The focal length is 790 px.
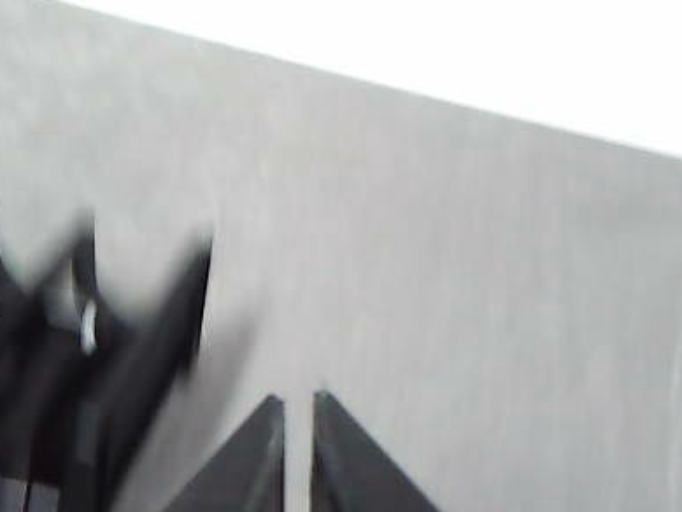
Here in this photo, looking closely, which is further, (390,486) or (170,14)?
(170,14)

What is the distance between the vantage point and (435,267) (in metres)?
0.470

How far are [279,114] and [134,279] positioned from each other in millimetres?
231

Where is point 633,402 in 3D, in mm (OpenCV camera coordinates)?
(146, 73, 409)

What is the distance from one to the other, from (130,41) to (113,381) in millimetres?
475

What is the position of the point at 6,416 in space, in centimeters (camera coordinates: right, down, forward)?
(-12.2, 5.9, 28.5)

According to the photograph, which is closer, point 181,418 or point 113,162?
point 181,418

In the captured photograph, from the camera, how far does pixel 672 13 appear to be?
0.627m

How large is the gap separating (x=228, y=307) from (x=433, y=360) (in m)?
0.107

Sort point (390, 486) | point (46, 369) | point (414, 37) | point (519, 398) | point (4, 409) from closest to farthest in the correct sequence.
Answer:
point (390, 486) → point (4, 409) → point (46, 369) → point (519, 398) → point (414, 37)

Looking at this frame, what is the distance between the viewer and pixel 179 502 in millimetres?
88

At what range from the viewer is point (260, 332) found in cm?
39.4

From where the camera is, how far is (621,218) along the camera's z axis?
56.6cm

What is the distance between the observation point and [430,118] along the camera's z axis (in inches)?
25.35

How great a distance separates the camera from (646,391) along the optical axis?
1.371 feet

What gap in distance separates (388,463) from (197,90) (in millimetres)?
539

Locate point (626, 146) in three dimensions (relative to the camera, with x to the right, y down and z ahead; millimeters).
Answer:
(237, -92, 671)

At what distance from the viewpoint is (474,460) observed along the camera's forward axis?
1.164ft

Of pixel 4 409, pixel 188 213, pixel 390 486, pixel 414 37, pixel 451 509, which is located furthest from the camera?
pixel 414 37

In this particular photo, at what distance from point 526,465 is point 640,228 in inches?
10.16

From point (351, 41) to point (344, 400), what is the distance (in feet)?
1.330

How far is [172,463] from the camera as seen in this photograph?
0.319 meters

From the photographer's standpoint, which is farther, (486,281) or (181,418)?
(486,281)
